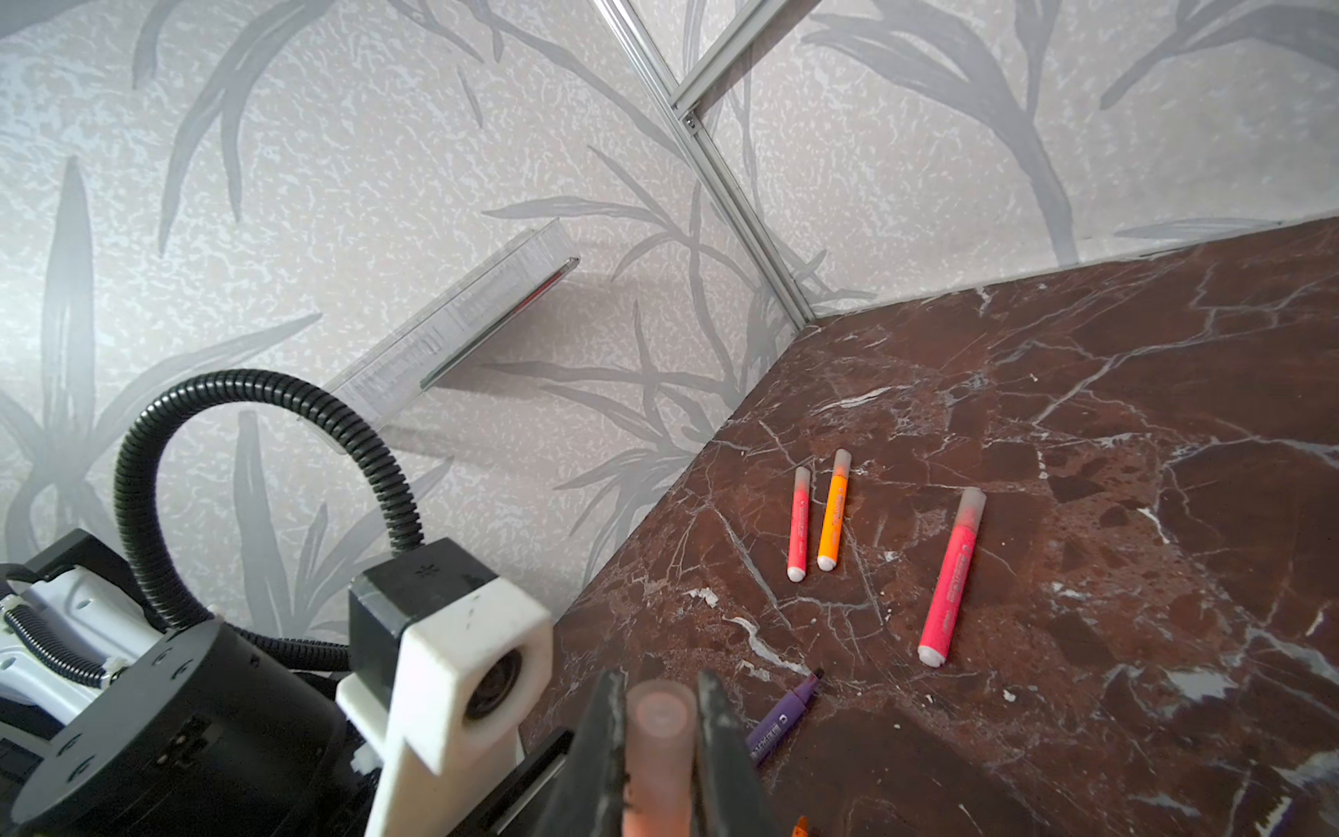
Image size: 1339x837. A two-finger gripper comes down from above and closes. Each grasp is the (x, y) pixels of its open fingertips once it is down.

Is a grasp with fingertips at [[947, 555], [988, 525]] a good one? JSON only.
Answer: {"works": false, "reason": "slips"}

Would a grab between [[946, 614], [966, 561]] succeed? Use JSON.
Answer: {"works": false, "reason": "too_narrow"}

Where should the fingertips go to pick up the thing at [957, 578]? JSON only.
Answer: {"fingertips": [[934, 571], [985, 578]]}

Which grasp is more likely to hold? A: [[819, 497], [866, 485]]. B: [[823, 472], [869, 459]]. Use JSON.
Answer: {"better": "A", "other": "off_balance"}

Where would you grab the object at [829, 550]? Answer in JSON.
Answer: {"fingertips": [[815, 509], [865, 504]]}

